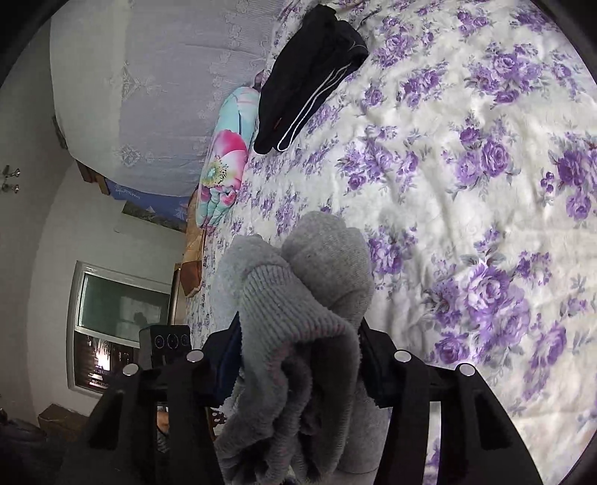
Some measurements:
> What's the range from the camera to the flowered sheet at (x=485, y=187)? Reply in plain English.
The photo places the flowered sheet at (x=485, y=187) at a depth of 0.097 m.
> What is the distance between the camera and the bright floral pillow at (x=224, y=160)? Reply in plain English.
From the viewpoint of this photo, the bright floral pillow at (x=224, y=160) is 0.567 m away.
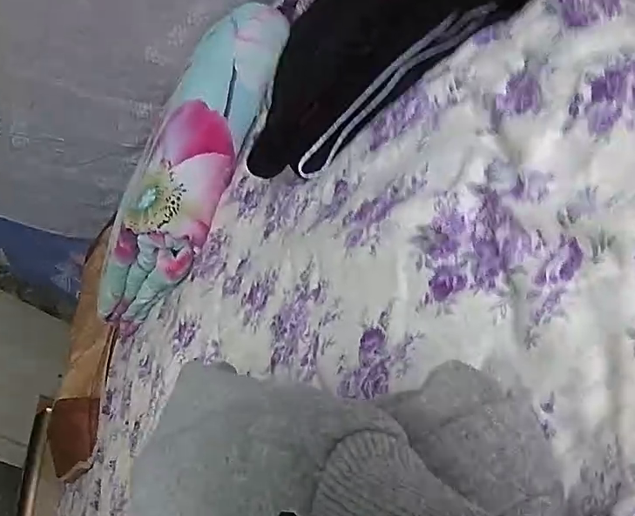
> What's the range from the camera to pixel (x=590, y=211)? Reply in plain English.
The photo places pixel (x=590, y=211) at a depth of 0.177 m.
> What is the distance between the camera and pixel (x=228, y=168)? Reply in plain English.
From the viewpoint of this photo, pixel (x=228, y=168) is 0.684 m away.
